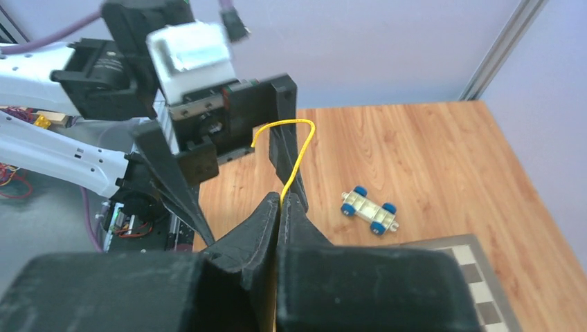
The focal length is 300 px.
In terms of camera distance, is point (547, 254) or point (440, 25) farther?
point (440, 25)

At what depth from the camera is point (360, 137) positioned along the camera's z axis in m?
0.698

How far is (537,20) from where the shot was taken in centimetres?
59.0

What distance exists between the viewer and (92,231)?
0.563 meters

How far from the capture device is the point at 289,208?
0.116m

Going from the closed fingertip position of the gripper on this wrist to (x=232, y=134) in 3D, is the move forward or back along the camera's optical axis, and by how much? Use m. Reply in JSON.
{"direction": "forward", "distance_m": 0.118}

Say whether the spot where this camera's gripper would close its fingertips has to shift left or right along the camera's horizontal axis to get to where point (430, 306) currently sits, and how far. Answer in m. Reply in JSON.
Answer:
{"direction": "right", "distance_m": 0.020}

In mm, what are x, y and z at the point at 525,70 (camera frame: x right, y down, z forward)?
(499, -201, 626)

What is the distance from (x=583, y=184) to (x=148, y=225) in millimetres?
796

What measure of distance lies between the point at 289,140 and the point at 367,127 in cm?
48.7

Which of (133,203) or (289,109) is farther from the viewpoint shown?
(133,203)

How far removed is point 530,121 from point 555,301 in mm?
351

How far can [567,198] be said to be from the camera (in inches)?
21.61

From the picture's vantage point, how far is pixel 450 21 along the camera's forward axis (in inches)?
24.44

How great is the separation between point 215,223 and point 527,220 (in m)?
0.612

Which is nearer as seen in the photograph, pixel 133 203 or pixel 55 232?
pixel 133 203

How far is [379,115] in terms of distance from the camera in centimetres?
73.7

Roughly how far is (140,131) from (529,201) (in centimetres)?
72.0

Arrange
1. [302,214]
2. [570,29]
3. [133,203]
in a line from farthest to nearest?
[570,29] → [133,203] → [302,214]

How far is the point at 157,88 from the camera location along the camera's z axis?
0.313m

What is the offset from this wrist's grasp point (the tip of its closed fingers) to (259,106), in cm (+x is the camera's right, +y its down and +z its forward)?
(-2.2, -6.9, 11.2)

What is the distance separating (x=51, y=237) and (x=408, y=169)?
731 mm

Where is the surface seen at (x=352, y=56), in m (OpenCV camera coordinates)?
(0.143, -0.248, 0.679)

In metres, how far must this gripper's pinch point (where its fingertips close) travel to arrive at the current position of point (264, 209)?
0.032

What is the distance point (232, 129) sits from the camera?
262 millimetres

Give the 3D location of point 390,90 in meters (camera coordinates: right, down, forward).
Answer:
(0.261, -0.191, 0.773)

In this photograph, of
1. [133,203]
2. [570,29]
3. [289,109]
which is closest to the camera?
[289,109]
